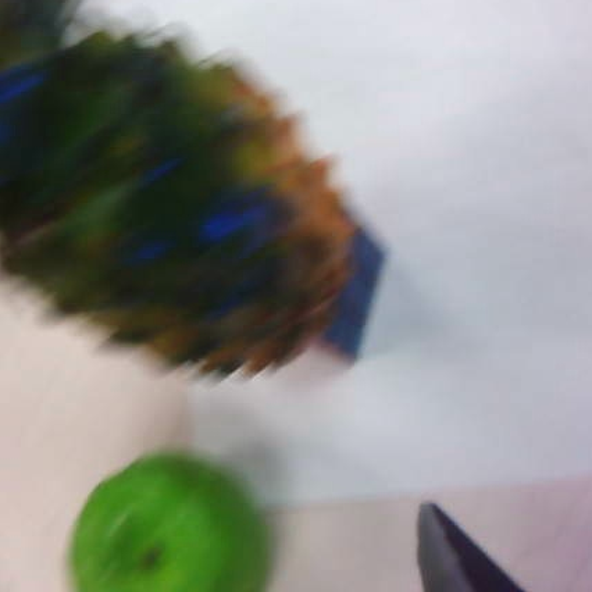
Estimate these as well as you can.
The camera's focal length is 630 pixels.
**Looking through the wrist camera, do I go up or down to face the apple head-on?**
Down.

**How far off is the apple from whoever took this picture in centimeters? A rough figure will do.**
23 cm.

